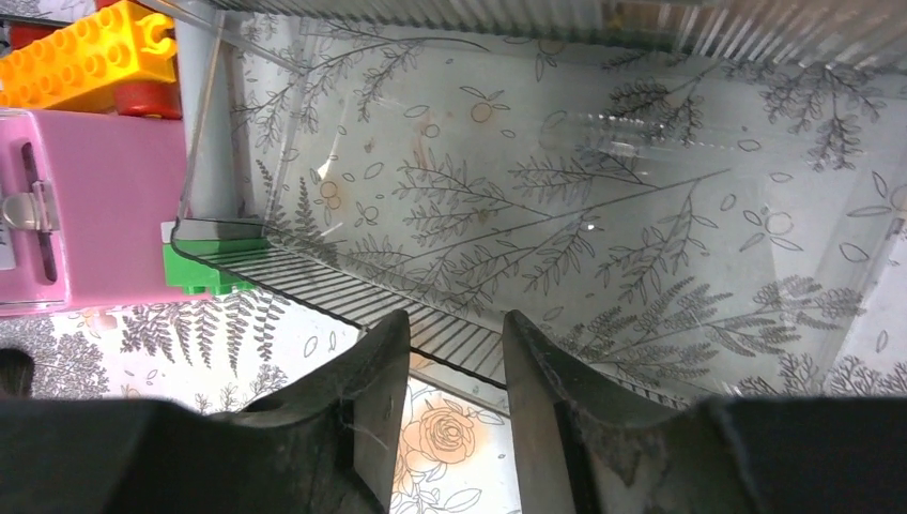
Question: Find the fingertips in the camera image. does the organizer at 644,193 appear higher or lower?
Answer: Higher.

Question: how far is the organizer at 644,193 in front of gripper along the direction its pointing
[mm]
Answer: 49

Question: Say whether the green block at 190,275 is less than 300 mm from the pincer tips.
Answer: Yes.

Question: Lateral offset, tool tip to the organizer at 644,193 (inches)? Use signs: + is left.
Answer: -2.8

